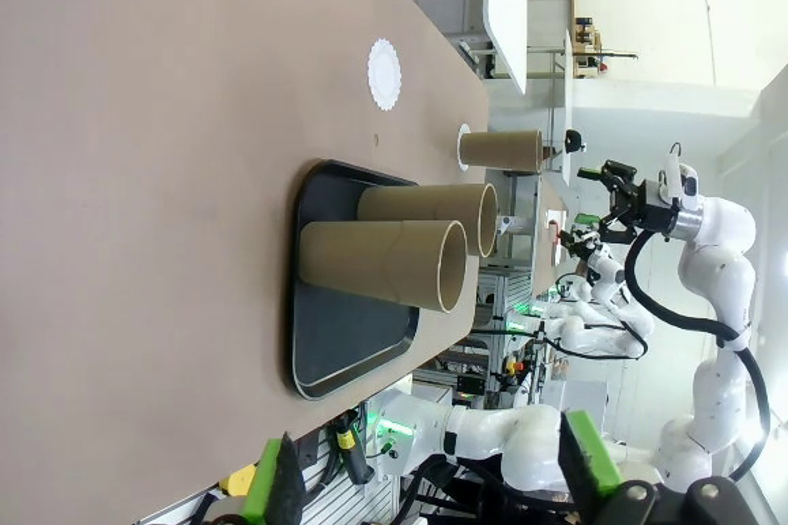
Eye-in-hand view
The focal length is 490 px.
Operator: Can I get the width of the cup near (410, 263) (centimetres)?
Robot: approximately 7.1 centimetres
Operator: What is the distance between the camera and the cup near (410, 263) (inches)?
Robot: approximately 16.8 inches
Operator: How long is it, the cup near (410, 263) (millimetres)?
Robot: approximately 168 millimetres
